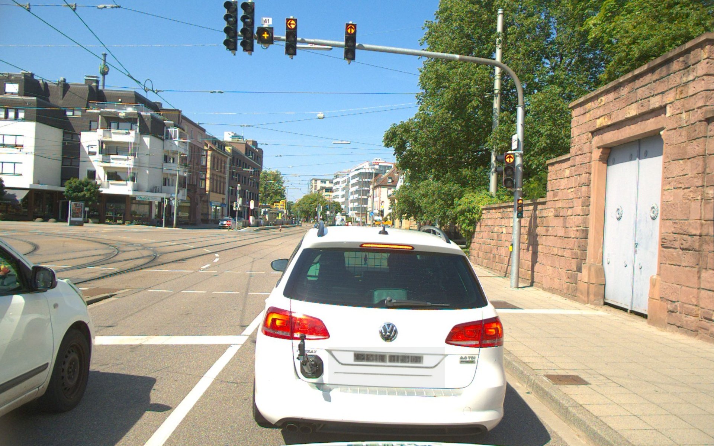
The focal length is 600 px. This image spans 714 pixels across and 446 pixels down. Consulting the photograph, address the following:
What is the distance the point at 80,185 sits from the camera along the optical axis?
64546 millimetres

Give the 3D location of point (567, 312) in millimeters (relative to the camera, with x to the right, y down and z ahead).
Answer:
(3523, 1516, 10325)

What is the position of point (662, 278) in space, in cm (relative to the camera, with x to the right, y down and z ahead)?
(446, 85, 895)

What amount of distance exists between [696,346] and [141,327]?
7131mm

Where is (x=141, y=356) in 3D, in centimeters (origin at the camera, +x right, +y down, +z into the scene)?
(-240, 142, 652)

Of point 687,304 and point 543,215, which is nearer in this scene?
point 687,304

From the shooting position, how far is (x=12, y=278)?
415 centimetres

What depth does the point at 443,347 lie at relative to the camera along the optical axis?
358cm

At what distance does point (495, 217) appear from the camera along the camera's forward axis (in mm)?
19529

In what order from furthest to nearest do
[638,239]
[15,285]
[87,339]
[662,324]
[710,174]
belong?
[638,239], [662,324], [710,174], [87,339], [15,285]

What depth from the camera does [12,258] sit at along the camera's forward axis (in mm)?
3913

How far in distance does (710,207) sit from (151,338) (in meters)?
7.34

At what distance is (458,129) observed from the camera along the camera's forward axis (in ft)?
76.5

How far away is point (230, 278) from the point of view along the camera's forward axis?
48.5 feet

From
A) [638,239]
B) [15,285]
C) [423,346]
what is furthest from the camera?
[638,239]

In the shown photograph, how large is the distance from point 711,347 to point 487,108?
21.3m

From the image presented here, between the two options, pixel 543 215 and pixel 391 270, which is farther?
pixel 543 215

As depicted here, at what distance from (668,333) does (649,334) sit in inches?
11.6

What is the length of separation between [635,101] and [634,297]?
3181mm

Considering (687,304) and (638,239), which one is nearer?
(687,304)

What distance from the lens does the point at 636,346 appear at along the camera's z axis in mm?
7170

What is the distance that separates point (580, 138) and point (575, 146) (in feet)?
0.88

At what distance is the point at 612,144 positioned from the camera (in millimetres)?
11140
